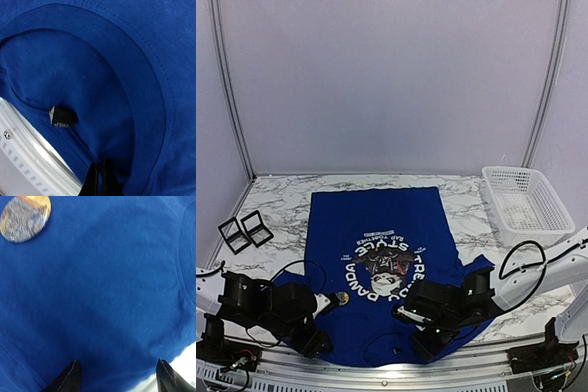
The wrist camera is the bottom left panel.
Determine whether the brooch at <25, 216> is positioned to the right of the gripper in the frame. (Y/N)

N

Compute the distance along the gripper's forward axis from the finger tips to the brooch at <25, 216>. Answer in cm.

Still 2.6cm.

